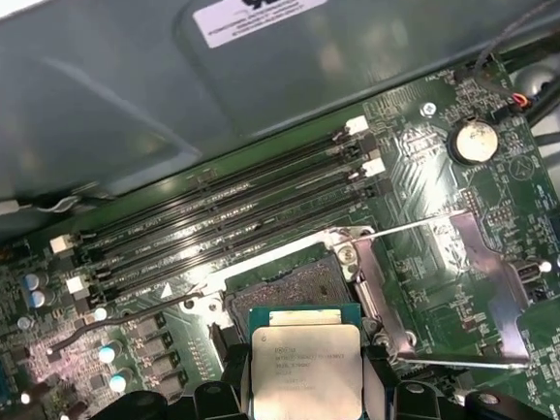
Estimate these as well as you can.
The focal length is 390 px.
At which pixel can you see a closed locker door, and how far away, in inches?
closed locker door not found

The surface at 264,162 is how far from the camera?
approximately 7.5 inches

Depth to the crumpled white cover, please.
no crumpled white cover visible

